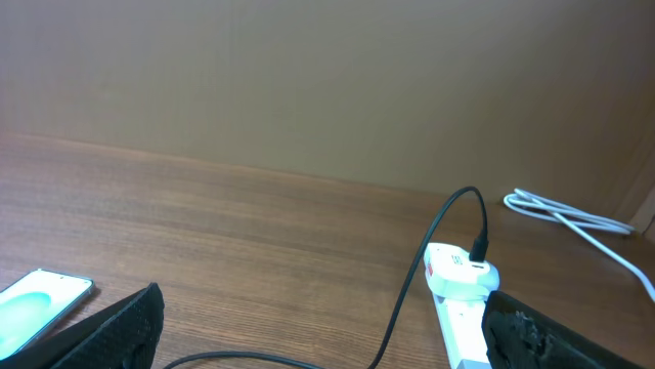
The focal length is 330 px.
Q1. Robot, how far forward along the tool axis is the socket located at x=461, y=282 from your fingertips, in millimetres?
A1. Approx. 186 millimetres

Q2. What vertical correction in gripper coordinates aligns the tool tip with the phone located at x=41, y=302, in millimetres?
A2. Down by 146 millimetres

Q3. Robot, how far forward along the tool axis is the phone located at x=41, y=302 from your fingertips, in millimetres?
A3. Approx. 148 millimetres

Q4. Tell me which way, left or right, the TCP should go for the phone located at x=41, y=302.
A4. Left

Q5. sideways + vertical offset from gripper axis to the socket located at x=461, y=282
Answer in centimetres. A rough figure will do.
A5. Right by 13 centimetres, down by 15 centimetres

